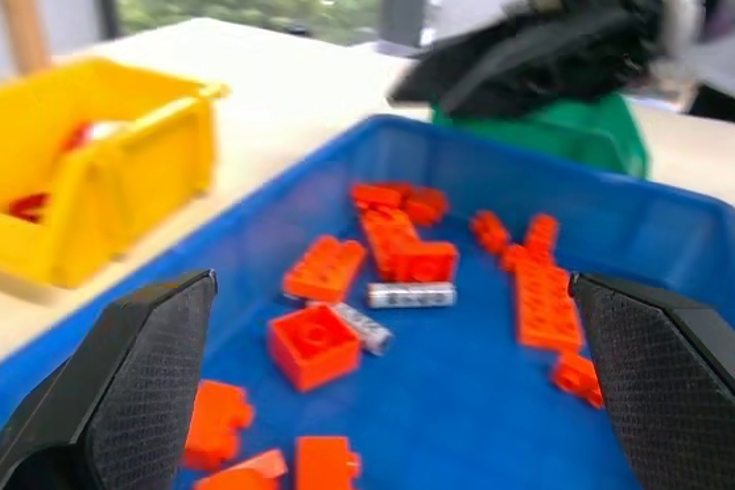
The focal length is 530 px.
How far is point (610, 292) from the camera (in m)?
0.089
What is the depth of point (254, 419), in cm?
21.8
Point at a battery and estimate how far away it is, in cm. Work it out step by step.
Location: (383, 295)
Opposite edges: (367, 296), (455, 294)
Apparent size = √((455 − 367)² + (296 − 294)²) = 88 px
Physical size ≈ 4.7 cm
Distance = focal length × physical size / apparent size = 530 × 4.7 / 88 = 28.3 cm
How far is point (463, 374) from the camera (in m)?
0.248
